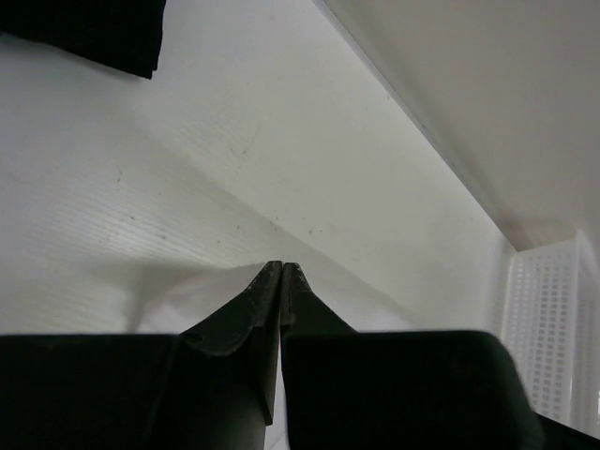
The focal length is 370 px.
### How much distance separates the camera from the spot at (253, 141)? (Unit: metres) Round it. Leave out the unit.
0.29

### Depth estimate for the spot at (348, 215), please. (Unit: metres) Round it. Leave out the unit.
0.36

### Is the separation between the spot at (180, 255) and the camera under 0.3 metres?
Yes

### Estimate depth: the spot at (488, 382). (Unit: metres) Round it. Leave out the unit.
0.03

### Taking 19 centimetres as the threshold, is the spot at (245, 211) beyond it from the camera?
Yes

